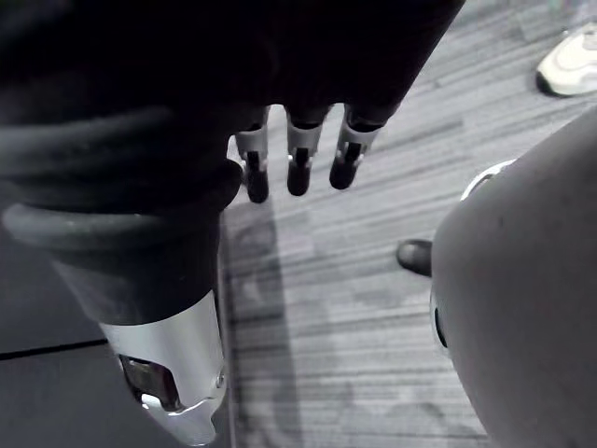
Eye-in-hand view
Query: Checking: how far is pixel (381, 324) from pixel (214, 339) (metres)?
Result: 0.558 metres
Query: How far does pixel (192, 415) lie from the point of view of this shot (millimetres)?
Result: 88 millimetres
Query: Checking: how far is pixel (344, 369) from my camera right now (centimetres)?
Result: 60.0 centimetres
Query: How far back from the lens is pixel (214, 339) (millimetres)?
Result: 87 millimetres
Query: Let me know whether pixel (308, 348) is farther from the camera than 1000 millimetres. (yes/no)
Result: no
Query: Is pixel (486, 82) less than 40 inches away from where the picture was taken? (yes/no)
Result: yes
